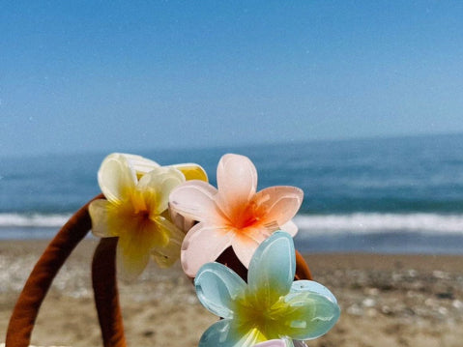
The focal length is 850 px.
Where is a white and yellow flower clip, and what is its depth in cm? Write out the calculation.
Position in the image: (140, 210)
Endpoints: (136, 275), (140, 157)
Size in the image = √((140 - 136)² + (275 - 157)²) = 118 px
True size ≈ 7.4 cm
Distance from the camera = focal length · true size / size in the image = 850 · 7.4 / 118 = 53.3 cm
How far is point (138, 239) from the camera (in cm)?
53.8
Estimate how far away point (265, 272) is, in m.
0.45
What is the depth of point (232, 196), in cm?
48.8
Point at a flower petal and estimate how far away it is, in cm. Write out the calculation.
Position in the image: (273, 268)
Endpoints: (265, 301), (282, 232)
Size in the image = √((282 - 265)² + (301 - 232)²) = 71 px
True size ≈ 3.7 cm
Distance from the camera = focal length · true size / size in the image = 850 · 3.7 / 71 = 44.3 cm
